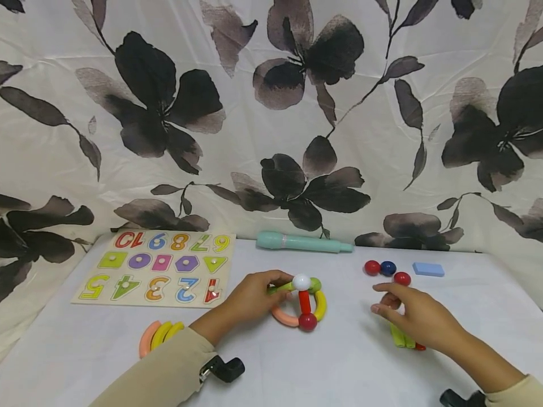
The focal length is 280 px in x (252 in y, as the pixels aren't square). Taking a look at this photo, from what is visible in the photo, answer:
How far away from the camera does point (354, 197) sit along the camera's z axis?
58.7 centimetres

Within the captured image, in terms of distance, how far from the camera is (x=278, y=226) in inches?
25.98

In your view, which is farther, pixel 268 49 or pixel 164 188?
pixel 164 188

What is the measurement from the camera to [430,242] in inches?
26.74

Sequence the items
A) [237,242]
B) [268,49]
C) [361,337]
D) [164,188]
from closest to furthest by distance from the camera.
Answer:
[268,49], [361,337], [164,188], [237,242]

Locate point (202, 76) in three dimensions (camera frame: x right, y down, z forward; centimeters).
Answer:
(-10.6, -21.7, 42.1)

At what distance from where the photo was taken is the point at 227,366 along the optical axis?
0.412m

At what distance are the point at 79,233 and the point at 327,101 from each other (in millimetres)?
623

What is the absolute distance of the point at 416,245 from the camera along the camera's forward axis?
2.284 ft

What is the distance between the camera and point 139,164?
561 millimetres

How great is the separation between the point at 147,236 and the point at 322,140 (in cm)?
49.5

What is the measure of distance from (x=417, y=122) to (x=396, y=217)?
0.256 meters

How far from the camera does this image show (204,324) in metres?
0.423

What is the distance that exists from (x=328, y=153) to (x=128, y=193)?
432mm

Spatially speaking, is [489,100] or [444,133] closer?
[489,100]

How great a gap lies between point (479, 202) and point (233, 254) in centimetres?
57.8

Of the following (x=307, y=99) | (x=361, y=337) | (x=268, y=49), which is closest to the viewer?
(x=268, y=49)

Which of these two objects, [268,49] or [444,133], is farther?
[444,133]

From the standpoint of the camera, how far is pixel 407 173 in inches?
19.56

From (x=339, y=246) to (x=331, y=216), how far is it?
0.093 metres

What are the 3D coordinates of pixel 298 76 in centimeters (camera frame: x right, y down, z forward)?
(4.1, -21.7, 42.1)

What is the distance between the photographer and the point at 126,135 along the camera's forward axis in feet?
1.683

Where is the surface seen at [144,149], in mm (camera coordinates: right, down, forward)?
(-247, -117, 537)
